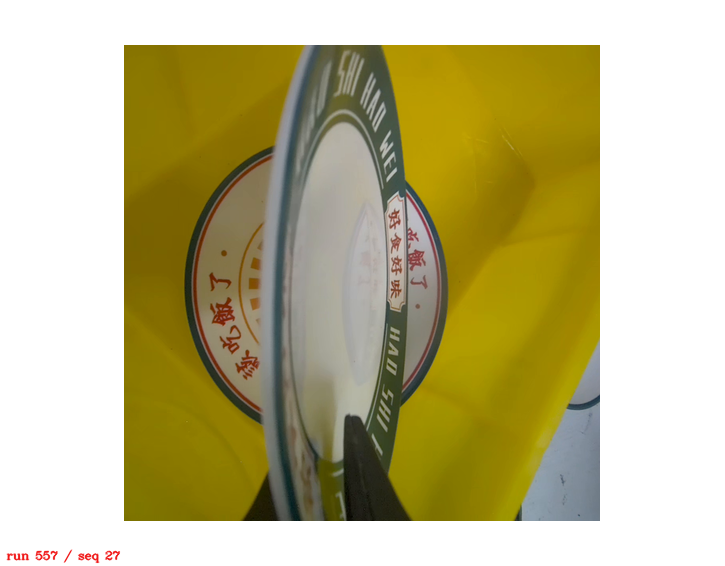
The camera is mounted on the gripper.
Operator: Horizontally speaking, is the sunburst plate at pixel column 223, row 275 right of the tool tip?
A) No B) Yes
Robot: A) No
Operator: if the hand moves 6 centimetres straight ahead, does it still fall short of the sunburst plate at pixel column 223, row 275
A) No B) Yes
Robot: B) Yes
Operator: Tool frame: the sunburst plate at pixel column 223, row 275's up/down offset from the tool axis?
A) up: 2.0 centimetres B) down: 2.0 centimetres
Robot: A) up: 2.0 centimetres
